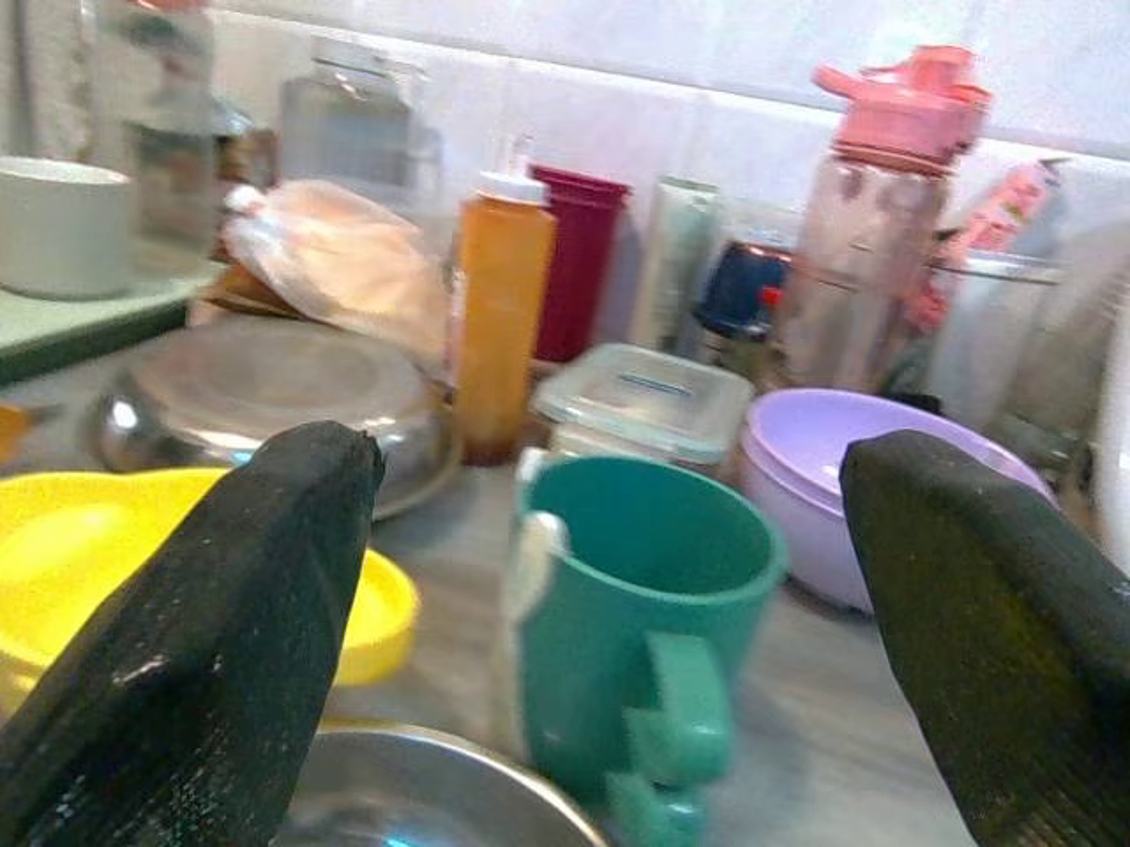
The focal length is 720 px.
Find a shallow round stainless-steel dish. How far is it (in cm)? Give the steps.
Pixel: (205, 392)
Endpoints: (115, 379), (459, 441)
Apparent size = √((459 − 115)² + (441 − 379)²) = 350 px
Actual size ≈ 16.7 cm
Distance = focal length × actual size / apparent size = 720 × 16.7 / 350 = 34.4 cm
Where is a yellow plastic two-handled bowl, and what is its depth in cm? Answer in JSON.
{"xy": [76, 530], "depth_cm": 23.7}
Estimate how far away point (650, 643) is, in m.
0.19
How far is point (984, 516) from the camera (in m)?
0.07
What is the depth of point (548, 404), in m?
0.39
